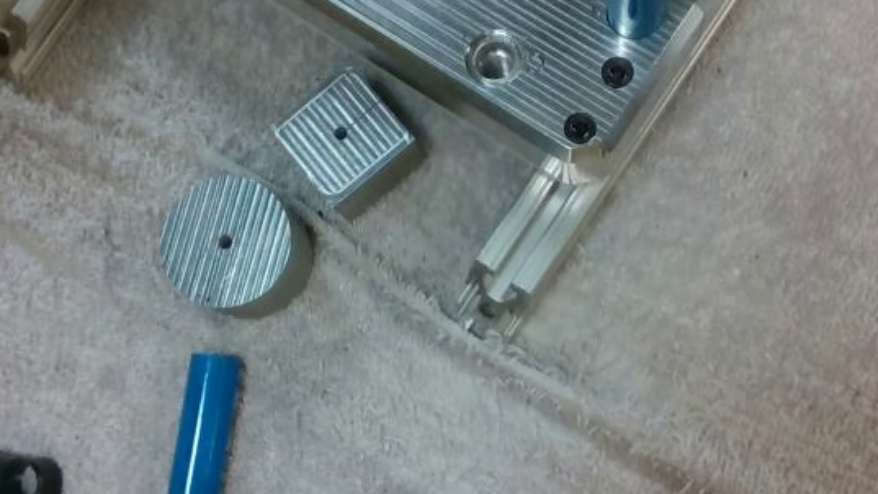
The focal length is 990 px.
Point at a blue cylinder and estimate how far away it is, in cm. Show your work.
Position in the image: (213, 385)
Endpoints: (177, 439), (227, 447)
Size in pixels = sqrt((227 - 177)**2 + (447 - 439)**2) = 51 px
Actual size ~ 1.8 cm
Distance = focal length * actual size / size in pixels = 990 * 1.8 / 51 = 34.9 cm
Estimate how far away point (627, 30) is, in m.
0.319
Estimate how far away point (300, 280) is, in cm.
37.4
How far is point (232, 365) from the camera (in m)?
0.368
